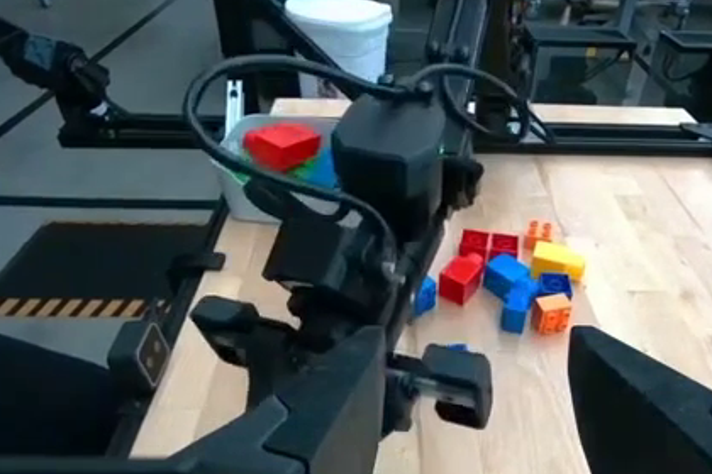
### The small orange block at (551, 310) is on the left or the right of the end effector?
right

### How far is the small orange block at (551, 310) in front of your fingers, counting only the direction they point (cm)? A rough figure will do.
39

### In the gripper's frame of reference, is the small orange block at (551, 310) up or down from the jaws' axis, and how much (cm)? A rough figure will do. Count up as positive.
-19

